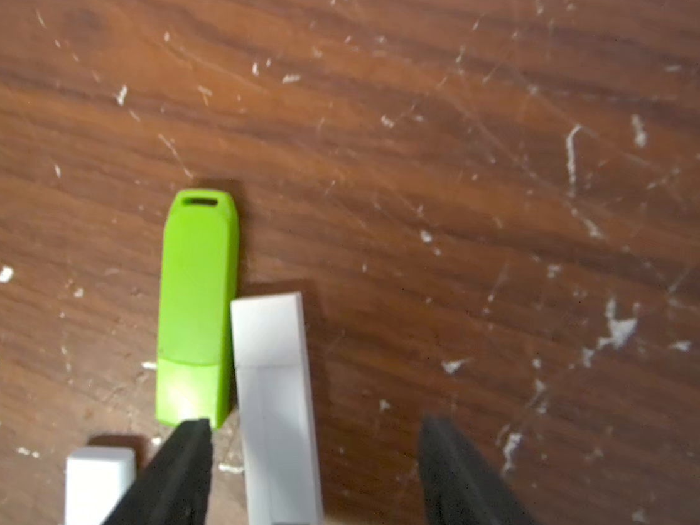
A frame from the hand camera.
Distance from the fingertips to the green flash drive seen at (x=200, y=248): 5 centimetres.
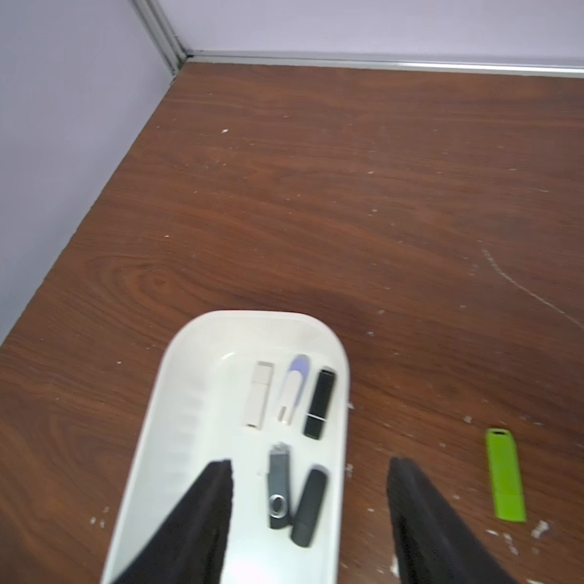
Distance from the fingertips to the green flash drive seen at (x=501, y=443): 24 centimetres.
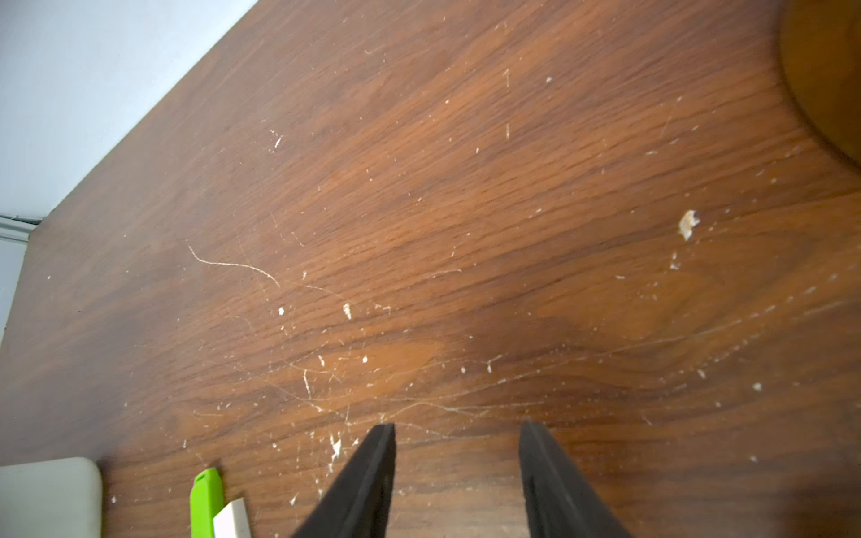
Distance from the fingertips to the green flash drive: 19 centimetres.
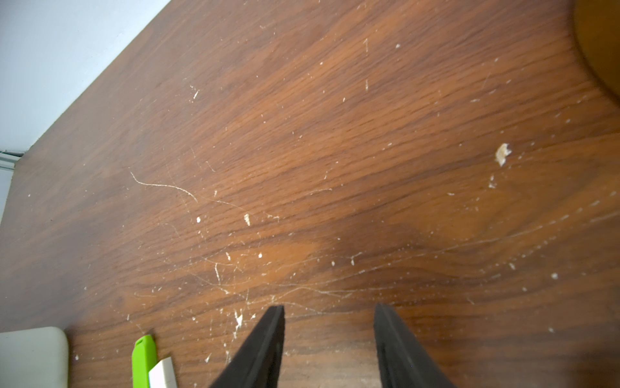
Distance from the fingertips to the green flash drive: 19 centimetres.
